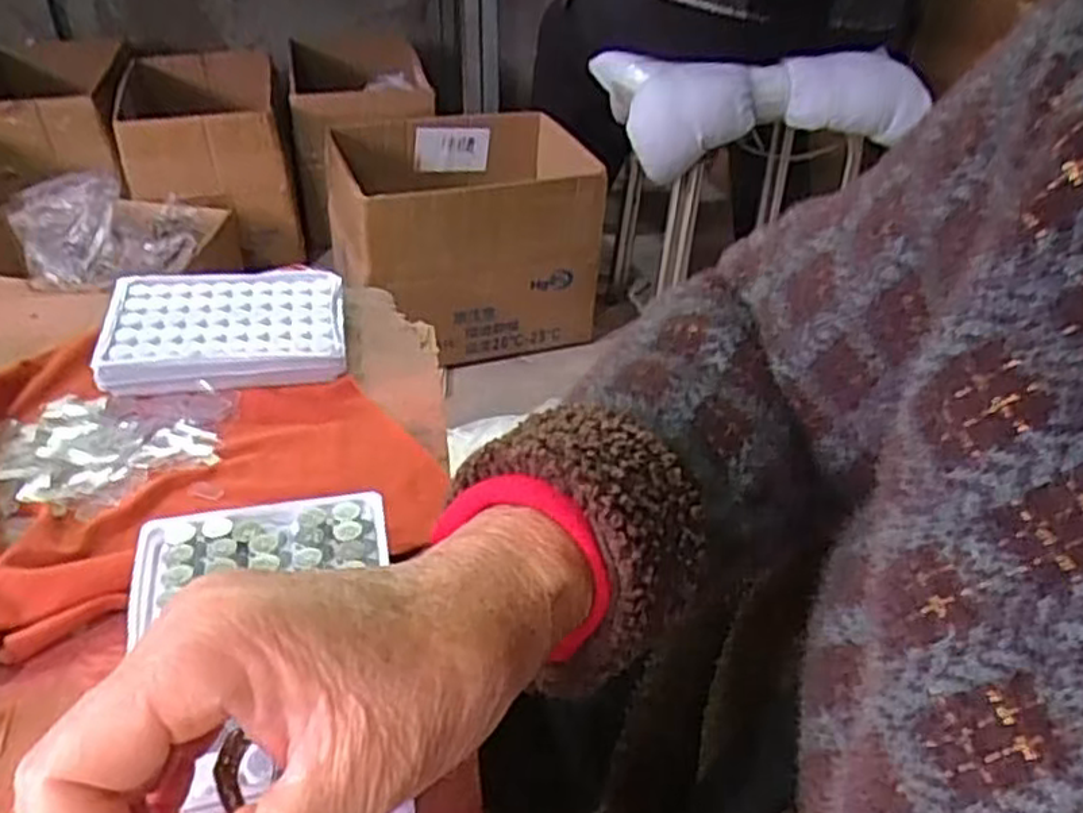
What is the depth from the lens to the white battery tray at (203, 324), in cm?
50.9
